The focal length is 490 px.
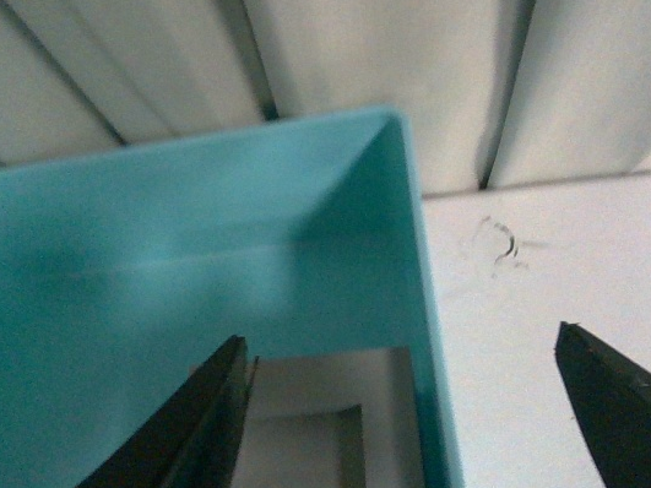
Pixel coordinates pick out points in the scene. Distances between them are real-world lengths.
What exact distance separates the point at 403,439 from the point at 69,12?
0.199 m

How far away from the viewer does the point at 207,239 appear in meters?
0.314

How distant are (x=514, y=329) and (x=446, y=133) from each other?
11.5 cm

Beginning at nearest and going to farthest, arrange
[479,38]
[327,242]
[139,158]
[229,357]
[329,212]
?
[229,357], [479,38], [139,158], [329,212], [327,242]

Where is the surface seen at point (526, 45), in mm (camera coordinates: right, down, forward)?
(87, -86, 205)

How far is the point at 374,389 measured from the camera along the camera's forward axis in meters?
0.188

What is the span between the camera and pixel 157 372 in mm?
301

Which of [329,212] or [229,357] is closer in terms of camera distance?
[229,357]

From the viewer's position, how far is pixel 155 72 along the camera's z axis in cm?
20.7

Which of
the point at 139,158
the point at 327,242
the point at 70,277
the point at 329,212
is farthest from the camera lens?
the point at 70,277

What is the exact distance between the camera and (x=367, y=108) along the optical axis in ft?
0.749

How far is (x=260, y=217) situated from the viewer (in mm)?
294

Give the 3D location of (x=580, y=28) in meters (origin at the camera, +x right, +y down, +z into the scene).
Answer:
(0.101, -0.085, 0.186)

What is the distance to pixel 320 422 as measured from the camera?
188 millimetres

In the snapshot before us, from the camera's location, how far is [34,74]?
22.2cm

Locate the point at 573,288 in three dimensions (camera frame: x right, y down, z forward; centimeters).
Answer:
(14.1, 2.6, 27.4)

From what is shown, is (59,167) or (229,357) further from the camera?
(59,167)

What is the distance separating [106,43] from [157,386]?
0.196 meters

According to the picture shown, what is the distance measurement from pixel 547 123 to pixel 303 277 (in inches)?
6.51

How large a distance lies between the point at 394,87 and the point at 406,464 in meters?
0.160

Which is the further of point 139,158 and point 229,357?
point 139,158

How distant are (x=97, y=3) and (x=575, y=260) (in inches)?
10.62

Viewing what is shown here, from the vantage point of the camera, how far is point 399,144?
224 mm
